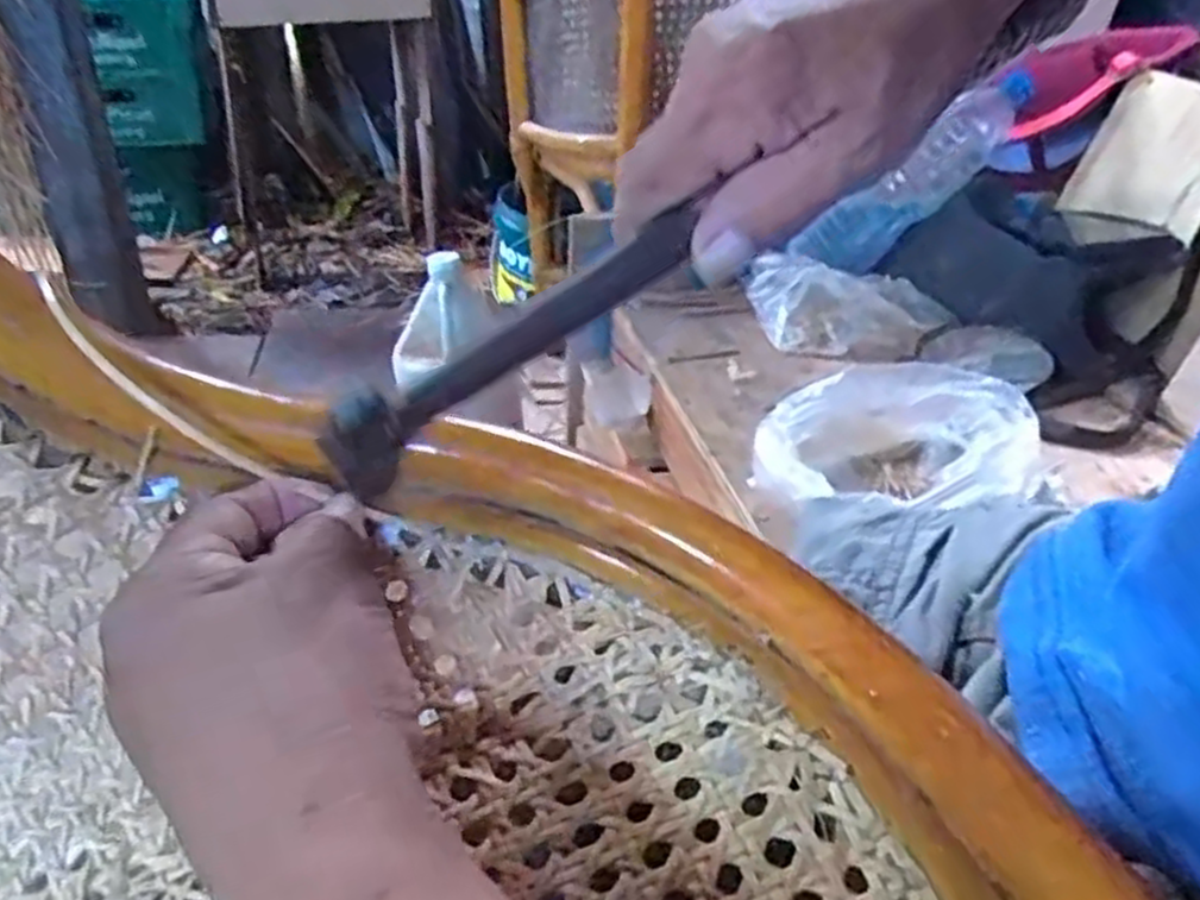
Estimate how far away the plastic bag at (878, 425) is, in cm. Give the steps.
Opposite edges: (753, 441), (1040, 436)
Physical size ≈ 18.4 cm
Apparent size = √((1040 − 753)² + (441 − 436)²) = 287 px
Focal length ≈ 930 px
Depth = focal length × physical size ÷ apparent size = 930 × 18.4 ÷ 287 = 59.6 cm
